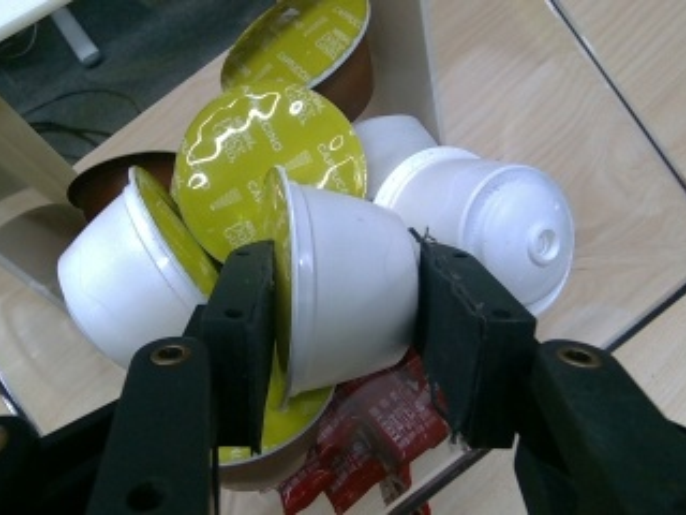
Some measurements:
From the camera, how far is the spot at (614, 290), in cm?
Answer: 29.8 cm, roughly.
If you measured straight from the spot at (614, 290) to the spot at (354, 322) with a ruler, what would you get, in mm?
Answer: roughly 266 mm
